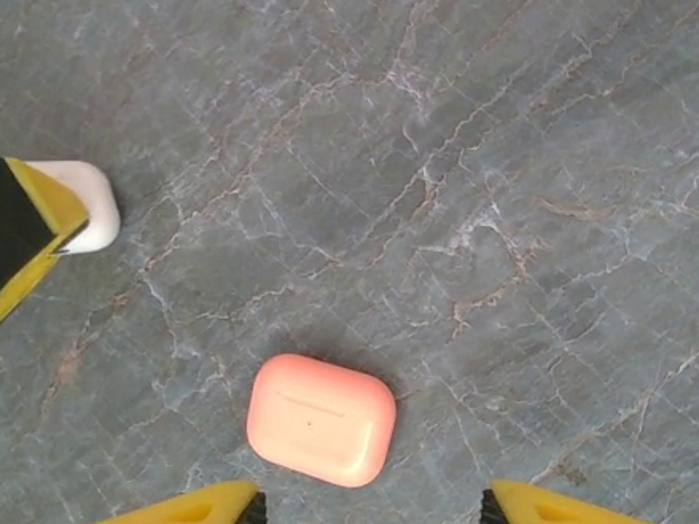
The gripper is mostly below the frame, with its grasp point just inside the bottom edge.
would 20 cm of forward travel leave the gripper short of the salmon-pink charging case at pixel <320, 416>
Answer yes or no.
no
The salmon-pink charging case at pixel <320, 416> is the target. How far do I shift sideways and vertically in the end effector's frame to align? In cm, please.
left: 2.0 cm, down: 8.2 cm
